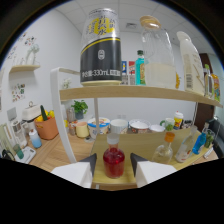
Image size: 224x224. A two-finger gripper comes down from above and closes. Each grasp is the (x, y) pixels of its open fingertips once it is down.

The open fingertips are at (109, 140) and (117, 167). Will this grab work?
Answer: Yes

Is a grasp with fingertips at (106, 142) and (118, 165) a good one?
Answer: Yes

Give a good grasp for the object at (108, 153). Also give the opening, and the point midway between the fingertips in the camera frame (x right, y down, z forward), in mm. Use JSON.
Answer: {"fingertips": [[102, 155], [123, 149]], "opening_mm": 35, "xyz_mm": [2, 61, 123]}

